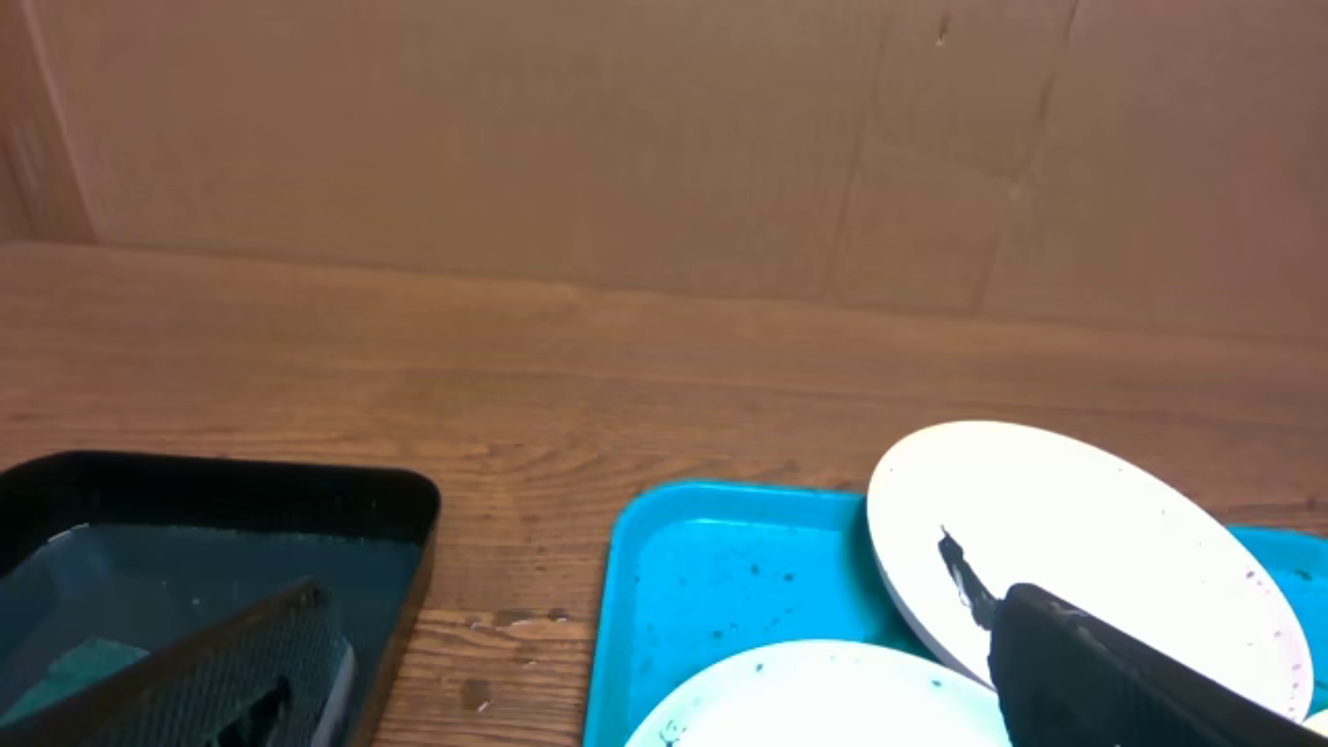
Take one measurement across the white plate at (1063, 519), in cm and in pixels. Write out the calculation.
Actual size ≈ 18.5 cm
Edge pixels: (872, 539), (1274, 585)
Size in the image = sqrt((1274 - 872)^2 + (585 - 539)^2) = 405 px
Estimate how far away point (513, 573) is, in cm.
31.5
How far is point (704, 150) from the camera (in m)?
0.566
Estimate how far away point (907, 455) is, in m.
0.357
